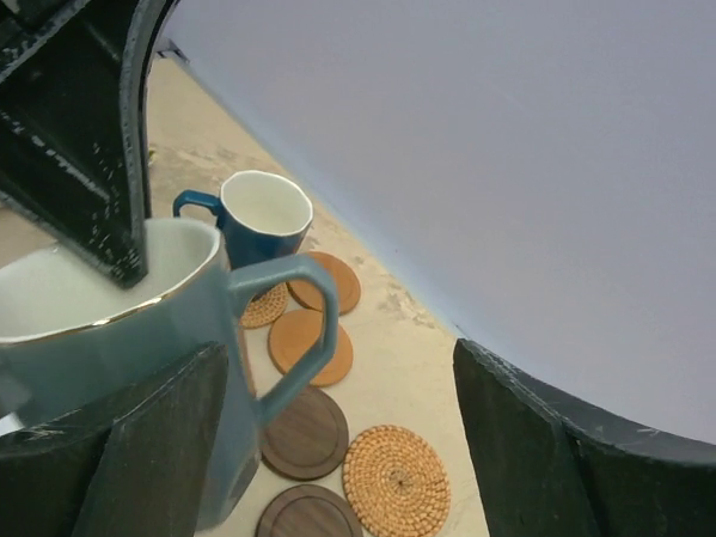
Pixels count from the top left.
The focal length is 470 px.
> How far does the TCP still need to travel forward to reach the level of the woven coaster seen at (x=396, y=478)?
63 millimeters
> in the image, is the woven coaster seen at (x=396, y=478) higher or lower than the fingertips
lower
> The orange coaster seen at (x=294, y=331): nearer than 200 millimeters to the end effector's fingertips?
nope
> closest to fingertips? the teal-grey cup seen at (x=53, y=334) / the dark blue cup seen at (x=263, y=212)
the teal-grey cup
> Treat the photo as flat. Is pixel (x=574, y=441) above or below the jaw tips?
below
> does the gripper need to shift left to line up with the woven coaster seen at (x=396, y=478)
nope
